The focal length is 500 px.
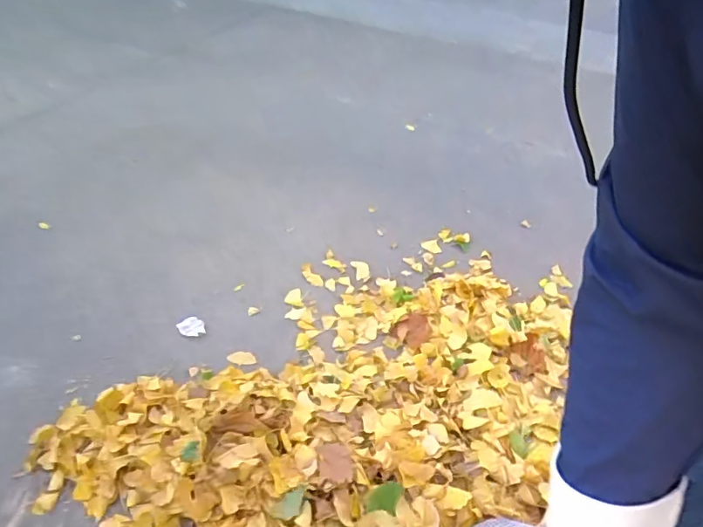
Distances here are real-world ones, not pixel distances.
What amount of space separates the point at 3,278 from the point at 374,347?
1108 mm

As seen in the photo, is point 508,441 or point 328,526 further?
point 508,441

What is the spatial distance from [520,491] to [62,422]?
947mm

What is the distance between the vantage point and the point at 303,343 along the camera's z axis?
1264 millimetres

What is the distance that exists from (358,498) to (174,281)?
0.854 meters

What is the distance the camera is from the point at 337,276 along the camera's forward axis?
1455 millimetres

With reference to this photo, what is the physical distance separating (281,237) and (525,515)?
3.301ft

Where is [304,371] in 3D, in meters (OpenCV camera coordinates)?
(-0.111, 0.256, 1.192)

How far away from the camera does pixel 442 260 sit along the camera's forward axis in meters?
1.510

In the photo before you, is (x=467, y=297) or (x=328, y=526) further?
(x=467, y=297)

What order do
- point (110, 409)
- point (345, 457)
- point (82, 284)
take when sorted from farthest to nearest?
point (82, 284) → point (110, 409) → point (345, 457)

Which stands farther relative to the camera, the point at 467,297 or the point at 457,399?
the point at 467,297

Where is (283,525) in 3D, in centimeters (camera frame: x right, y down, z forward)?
(-11.6, 44.3, 84.8)

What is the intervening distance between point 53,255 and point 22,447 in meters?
0.684

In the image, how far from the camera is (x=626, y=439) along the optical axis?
0.351 m

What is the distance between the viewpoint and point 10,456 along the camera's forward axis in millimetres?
1039

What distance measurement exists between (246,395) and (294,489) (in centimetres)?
22.7

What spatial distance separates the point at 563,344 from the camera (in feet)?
4.194

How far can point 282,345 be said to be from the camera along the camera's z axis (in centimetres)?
128.6

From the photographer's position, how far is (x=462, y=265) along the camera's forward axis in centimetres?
150.1

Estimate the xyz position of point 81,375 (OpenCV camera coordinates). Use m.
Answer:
(-0.643, 0.267, 1.197)

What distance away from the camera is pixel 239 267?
145.9 centimetres

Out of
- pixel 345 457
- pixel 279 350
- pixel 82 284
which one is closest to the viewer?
pixel 345 457
